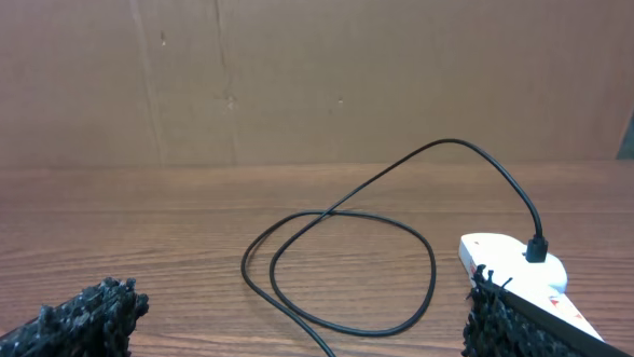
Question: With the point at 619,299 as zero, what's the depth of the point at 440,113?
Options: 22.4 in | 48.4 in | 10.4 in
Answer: 10.4 in

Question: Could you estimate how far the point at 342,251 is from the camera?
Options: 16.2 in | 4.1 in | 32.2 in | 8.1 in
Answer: 16.2 in

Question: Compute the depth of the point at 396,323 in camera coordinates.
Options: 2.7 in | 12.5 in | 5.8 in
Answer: 12.5 in

